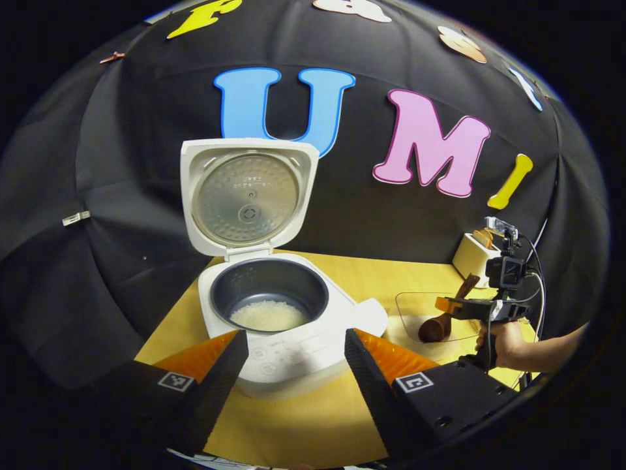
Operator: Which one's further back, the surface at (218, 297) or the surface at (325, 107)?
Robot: the surface at (325, 107)
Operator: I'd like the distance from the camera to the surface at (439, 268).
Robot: 73.3 cm
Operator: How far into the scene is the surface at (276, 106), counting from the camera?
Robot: 40.3 cm
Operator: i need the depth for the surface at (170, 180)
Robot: 49.9 cm
